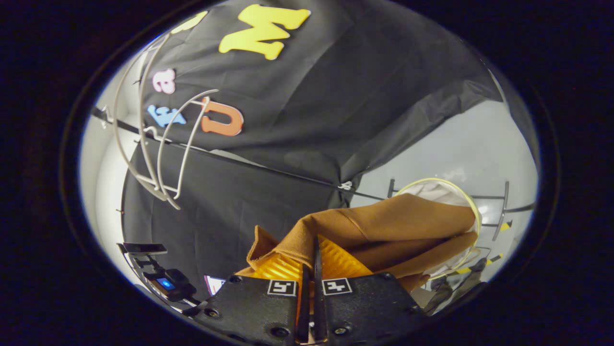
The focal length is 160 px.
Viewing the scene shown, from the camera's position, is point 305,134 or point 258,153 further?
point 258,153

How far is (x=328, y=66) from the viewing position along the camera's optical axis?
0.51m

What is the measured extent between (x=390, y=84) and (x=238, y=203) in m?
1.32

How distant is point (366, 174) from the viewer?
1416 millimetres

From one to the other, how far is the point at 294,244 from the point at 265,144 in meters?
0.98

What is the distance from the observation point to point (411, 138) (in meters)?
0.86

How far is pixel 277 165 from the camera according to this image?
1.27m

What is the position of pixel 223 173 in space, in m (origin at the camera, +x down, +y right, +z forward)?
(-0.028, -0.567, 0.918)

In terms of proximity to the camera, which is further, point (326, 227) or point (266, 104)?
point (266, 104)

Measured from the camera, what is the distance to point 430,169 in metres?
0.74

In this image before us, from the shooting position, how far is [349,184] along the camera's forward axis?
61.01 inches

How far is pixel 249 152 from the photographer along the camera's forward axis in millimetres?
1082

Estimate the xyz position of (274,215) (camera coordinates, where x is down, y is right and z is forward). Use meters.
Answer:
(0.353, -0.269, 1.184)

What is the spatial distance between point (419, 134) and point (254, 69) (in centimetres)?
106.6

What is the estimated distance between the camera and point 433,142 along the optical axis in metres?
0.73

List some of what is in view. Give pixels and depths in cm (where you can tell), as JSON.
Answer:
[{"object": "brown garment", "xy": [383, 226], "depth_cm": 14.3}, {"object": "laundry hamper", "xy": [467, 192]}]

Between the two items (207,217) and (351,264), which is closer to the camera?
(351,264)

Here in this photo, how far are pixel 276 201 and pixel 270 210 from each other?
9.5 centimetres
